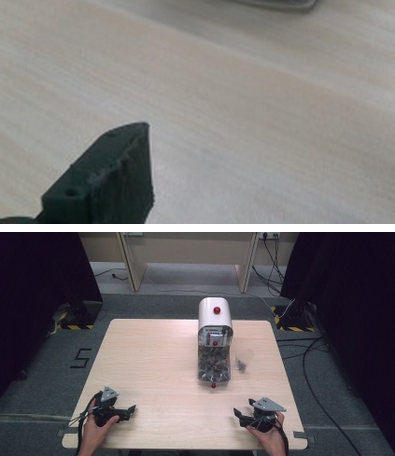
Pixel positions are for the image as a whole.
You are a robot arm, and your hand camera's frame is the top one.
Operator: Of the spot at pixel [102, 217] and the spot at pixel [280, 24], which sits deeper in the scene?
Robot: The spot at pixel [280, 24].
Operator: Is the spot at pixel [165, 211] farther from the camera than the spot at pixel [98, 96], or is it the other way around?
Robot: The spot at pixel [98, 96].
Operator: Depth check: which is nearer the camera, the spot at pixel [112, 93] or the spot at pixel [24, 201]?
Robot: The spot at pixel [24, 201].
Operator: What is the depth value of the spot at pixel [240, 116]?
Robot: 15.2 cm.
